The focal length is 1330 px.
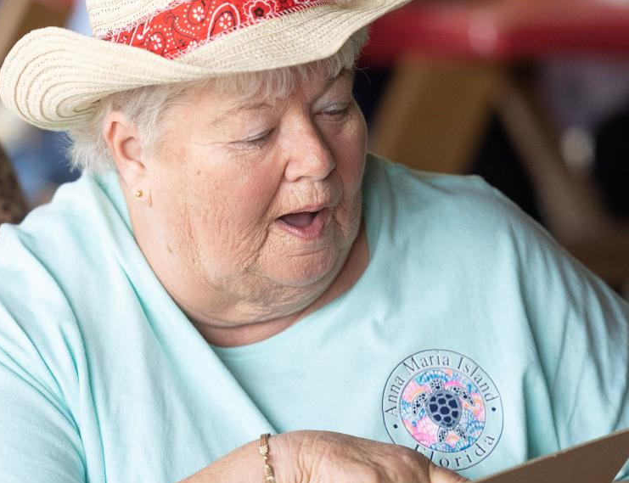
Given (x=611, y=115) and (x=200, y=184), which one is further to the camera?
(x=611, y=115)

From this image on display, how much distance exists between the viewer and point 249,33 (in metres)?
1.42

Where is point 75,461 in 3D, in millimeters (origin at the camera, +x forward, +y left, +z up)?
(1440, 258, -238)

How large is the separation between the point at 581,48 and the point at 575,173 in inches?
36.2

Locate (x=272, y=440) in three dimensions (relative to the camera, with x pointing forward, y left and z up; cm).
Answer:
(134, 4, -20)

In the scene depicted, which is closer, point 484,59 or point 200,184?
point 200,184

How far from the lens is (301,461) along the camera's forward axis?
1.32 m

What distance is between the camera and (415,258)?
1.64 metres

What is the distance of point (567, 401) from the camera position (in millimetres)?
1635

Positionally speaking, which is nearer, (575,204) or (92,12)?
(92,12)

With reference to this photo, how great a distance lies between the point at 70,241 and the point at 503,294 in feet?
1.71

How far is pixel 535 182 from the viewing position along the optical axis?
4667 millimetres

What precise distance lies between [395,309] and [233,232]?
0.24 metres

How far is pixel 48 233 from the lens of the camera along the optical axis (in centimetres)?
159

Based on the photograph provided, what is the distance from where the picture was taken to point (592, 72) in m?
4.59

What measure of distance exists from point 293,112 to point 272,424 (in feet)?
1.17

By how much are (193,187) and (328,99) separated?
0.58ft

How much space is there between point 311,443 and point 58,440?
288 millimetres

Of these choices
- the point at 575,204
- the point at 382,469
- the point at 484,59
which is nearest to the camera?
the point at 382,469

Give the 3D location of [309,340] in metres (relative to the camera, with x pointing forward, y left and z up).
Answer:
(1.57, 0.01, -0.12)

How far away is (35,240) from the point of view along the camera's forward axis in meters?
1.58

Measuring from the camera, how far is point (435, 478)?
134cm

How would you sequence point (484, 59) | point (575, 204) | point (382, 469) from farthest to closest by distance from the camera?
point (575, 204)
point (484, 59)
point (382, 469)
